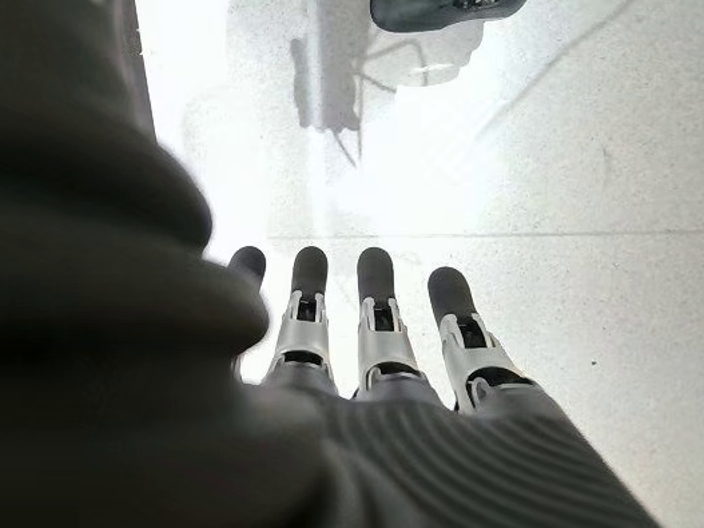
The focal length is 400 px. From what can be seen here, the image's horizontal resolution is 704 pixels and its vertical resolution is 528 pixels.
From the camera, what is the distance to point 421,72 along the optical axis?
1.701ft

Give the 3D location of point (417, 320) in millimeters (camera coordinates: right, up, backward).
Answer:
(98, -85, -630)

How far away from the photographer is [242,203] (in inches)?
22.95

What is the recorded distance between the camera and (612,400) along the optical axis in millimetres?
648

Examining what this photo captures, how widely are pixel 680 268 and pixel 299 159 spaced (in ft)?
1.729

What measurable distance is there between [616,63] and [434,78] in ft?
0.676

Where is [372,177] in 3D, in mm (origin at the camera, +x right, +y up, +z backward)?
(27, 123, -564)

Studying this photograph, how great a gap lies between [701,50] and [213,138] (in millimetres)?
608

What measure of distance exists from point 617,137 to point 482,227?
18.7 cm

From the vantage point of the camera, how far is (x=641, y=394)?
0.643 metres

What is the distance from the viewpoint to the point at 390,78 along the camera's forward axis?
1.712ft

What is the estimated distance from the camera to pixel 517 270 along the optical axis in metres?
0.595

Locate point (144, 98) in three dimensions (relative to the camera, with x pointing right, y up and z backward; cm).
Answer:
(-28.8, 23.2, -51.8)

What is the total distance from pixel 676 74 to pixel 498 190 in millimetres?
228

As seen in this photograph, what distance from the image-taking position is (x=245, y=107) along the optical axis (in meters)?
0.540

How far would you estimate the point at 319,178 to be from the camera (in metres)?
0.568

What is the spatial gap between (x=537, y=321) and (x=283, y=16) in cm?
54.9

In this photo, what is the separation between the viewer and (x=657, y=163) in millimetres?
539
